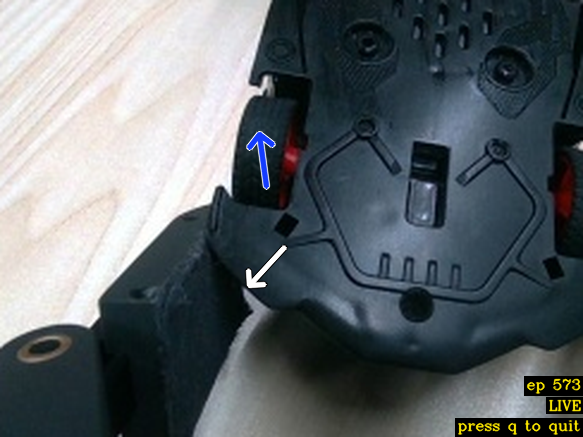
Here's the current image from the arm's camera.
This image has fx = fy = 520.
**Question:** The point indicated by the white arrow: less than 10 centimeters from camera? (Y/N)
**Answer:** Y

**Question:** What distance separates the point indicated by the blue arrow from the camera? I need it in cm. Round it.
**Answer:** The point indicated by the blue arrow sits 8 centimeters from the camera.

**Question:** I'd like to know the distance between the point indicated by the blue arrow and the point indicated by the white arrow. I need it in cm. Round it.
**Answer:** The distance of the point indicated by the blue arrow from the point indicated by the white arrow is about 2 centimeters.

